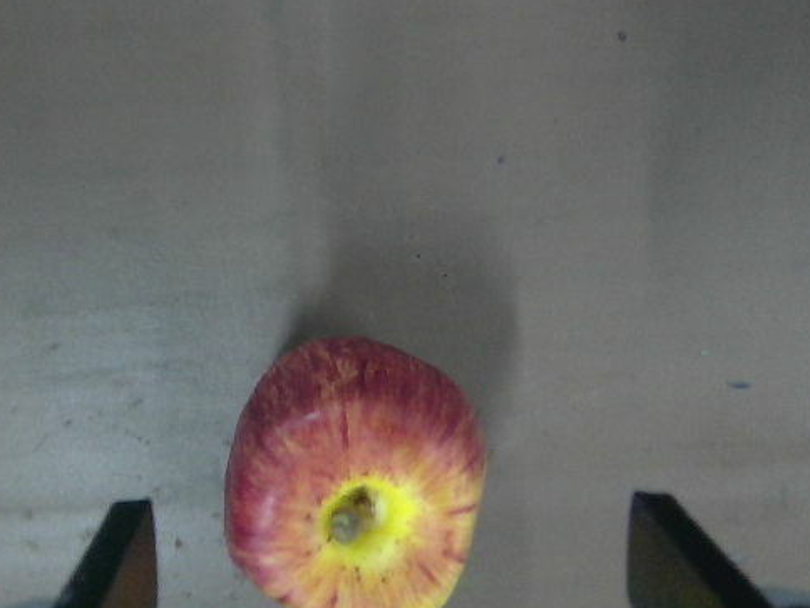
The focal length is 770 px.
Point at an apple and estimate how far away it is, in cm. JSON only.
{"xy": [357, 466], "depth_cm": 17.3}
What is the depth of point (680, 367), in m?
0.234
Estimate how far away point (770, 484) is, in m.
0.241
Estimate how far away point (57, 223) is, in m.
0.222
